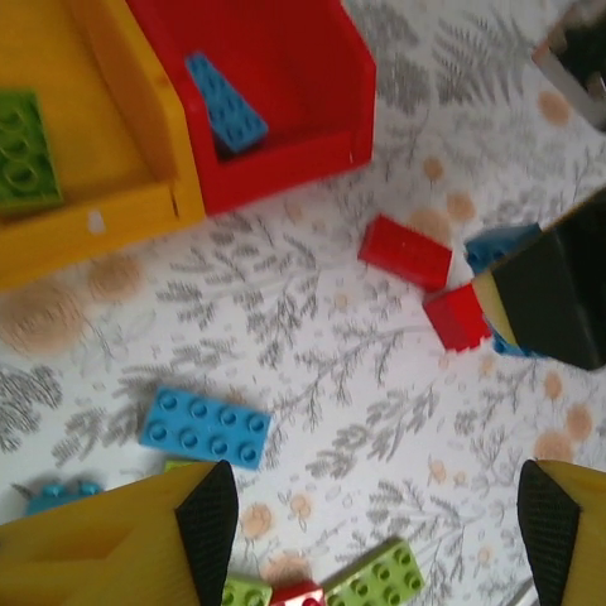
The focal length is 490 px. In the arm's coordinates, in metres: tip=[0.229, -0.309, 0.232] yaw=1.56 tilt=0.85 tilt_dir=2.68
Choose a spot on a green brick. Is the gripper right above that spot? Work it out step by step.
Green brick: pixel (17, 167)
Spot straight below the gripper: (212, 466)
Error right in the picture ≈ -0.113 m
Error up in the picture ≈ 0.149 m
Picture right, in the arm's axes = (cos(yaw), sin(yaw)) = (cos(1.56), sin(1.56)) = (0.011, 1.000)
Picture up, in the arm's axes = (-sin(yaw), cos(yaw)) = (-1.000, 0.011)
Move = error right × picture right + error up × picture up = -0.113 × (0.011, 1.000) + 0.149 × (-1.000, 0.011) = (-0.150, -0.111) m
New position = tip + move = (0.229, -0.309) + (-0.150, -0.111) = (0.079, -0.420) m
Distance to move = √((-0.150)² + (-0.111)²) = 0.187 m
Lined up (within 0.02 m)? 0.187 ≥ 0.02, so no
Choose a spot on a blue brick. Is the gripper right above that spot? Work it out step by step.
Blue brick: pixel (191, 426)
Spot straight below the gripper: (212, 466)
Error right in the picture ≈ -0.016 m
Error up in the picture ≈ 0.022 m
Picture right, in the arm's axes = (cos(yaw), sin(yaw)) = (cos(1.56), sin(1.56)) = (0.011, 1.000)
Picture up, in the arm's axes = (-sin(yaw), cos(yaw)) = (-1.000, 0.011)
Move = error right × picture right + error up × picture up = -0.016 × (0.011, 1.000) + 0.022 × (-1.000, 0.011) = (-0.022, -0.016) m
New position = tip + move = (0.229, -0.309) + (-0.022, -0.016) = (0.207, -0.325) m
Distance to move = √((-0.022)² + (-0.016)²) = 0.027 m
Lined up (within 0.02 m)? 0.027 ≥ 0.02, so no
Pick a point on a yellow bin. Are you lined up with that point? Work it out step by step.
Yellow bin: pixel (111, 110)
Spot straight below the gripper: (212, 466)
Error right in the picture ≈ -0.077 m
Error up in the picture ≈ 0.208 m
Picture right, in the arm's axes = (cos(yaw), sin(yaw)) = (cos(1.56), sin(1.56)) = (0.011, 1.000)
Picture up, in the arm's axes = (-sin(yaw), cos(yaw)) = (-1.000, 0.011)
Move = error right × picture right + error up × picture up = -0.077 × (0.011, 1.000) + 0.208 × (-1.000, 0.011) = (-0.209, -0.075) m
New position = tip + move = (0.229, -0.309) + (-0.209, -0.075) = (0.020, -0.384) m
Distance to move = √((-0.209)² + (-0.075)²) = 0.222 m
Lined up (within 0.02 m)? 0.222 ≥ 0.02, so no
